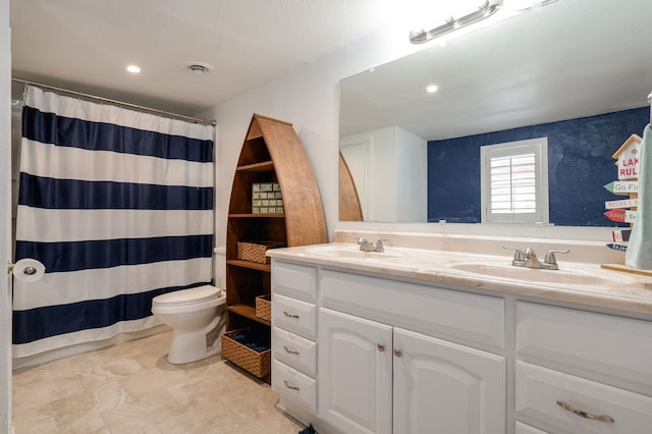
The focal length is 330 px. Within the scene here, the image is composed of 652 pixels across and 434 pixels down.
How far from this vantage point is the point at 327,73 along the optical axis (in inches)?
86.5

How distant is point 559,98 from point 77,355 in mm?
3440

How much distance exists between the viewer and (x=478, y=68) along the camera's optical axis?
155 cm

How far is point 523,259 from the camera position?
1.31 meters

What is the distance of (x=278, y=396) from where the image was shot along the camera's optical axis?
1.91 m

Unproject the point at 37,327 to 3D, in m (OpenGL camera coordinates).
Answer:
(-2.03, -0.78, -2.30)

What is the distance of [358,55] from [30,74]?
2483 mm

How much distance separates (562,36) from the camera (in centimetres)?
132

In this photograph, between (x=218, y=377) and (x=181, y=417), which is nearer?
(x=181, y=417)

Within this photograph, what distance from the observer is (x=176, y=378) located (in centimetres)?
212

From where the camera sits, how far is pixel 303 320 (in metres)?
1.55

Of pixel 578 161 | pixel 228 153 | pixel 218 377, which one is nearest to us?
pixel 578 161

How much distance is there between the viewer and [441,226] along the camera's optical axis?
170cm

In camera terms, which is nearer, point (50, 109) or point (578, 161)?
point (578, 161)

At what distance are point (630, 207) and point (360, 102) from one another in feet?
4.54

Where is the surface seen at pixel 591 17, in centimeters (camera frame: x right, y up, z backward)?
(103, 78, -127)

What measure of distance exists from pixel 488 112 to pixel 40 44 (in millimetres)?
2669

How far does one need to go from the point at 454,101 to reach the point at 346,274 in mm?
1026

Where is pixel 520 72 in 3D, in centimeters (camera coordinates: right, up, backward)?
(85, 63, -143)

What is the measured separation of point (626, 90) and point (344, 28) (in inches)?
53.4

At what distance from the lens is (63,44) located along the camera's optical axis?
2.04m

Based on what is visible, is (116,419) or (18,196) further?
(18,196)

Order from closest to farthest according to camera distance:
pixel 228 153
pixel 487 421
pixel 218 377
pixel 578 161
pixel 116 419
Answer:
1. pixel 487 421
2. pixel 578 161
3. pixel 116 419
4. pixel 218 377
5. pixel 228 153
